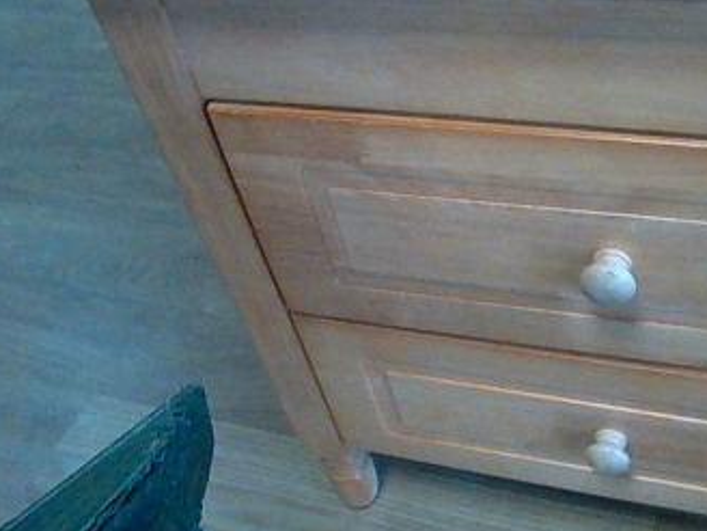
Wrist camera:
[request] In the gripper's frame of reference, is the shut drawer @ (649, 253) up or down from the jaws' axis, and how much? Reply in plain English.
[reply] Move the gripper 13.8 centimeters down.
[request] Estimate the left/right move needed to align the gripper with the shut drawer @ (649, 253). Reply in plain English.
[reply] 6.8 centimeters right, approximately.
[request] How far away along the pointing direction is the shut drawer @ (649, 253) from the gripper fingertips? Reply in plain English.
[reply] About 25.0 centimeters, forward only.
